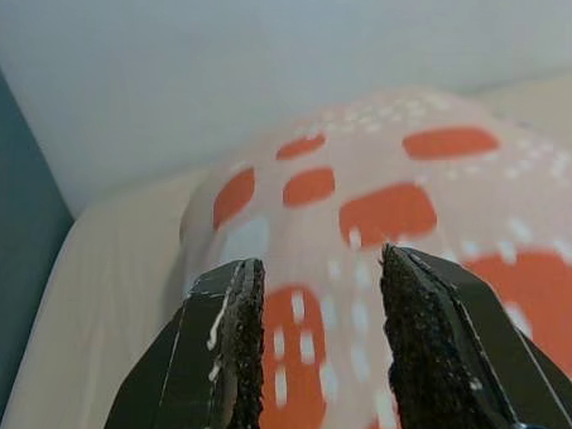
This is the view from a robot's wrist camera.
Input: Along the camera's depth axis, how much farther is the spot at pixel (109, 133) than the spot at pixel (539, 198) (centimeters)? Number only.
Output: 55.6
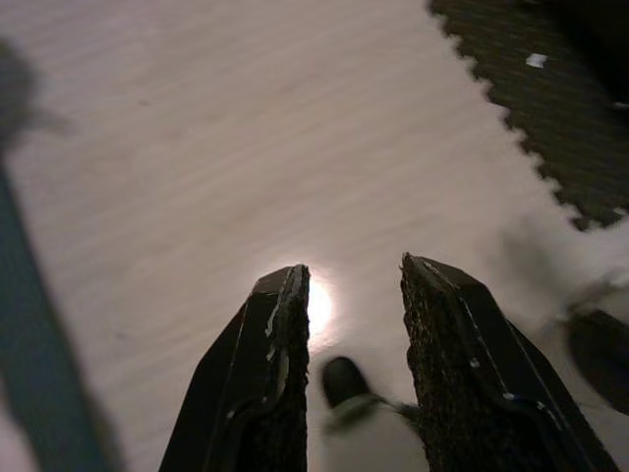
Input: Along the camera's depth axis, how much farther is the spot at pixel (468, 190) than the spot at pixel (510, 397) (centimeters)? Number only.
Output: 72.4
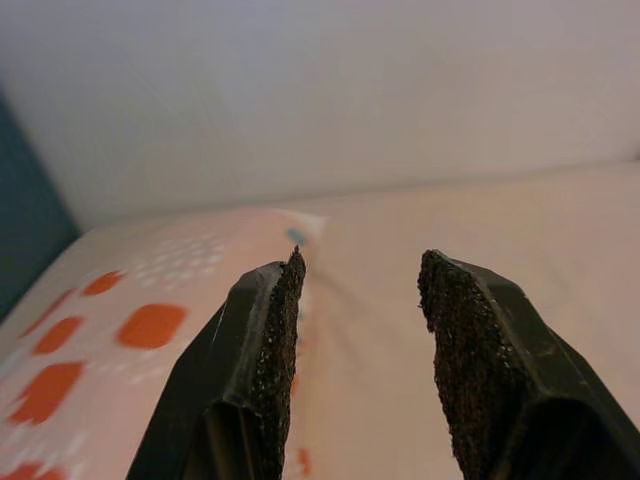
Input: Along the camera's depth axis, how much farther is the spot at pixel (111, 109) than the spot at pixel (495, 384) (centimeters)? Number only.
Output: 75.0
